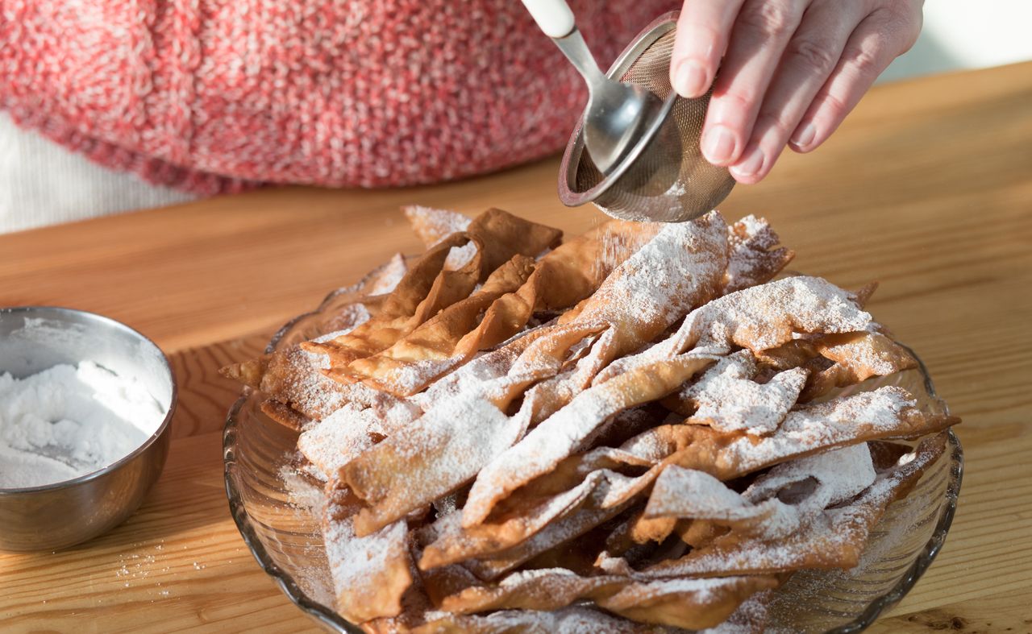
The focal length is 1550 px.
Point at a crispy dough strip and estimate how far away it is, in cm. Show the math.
Pixel: (791, 439)
Edges: (614, 544), (955, 417)
Span in the image = √((955 - 614)² + (544 - 417)²) = 364 px
True span ≈ 12.5 cm
Distance = focal length · true span / span in the image = 1550 · 12.5 / 364 = 53.2 cm
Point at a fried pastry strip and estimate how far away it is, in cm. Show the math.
Pixel: (813, 537)
Edges: (643, 574), (944, 449)
Span in the image = √((944 - 643)² + (574 - 449)²) = 326 px
True span ≈ 10.8 cm
Distance = focal length · true span / span in the image = 1550 · 10.8 / 326 = 51.3 cm
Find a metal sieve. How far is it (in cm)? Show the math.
Pixel: (656, 151)
Edges: (642, 220), (667, 14)
Span in the image = √((667 - 642)² + (220 - 14)²) = 208 px
True span ≈ 8.0 cm
Distance = focal length · true span / span in the image = 1550 · 8.0 / 208 = 59.6 cm
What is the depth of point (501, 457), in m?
0.52
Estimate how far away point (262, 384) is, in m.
0.60
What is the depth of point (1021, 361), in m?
0.72
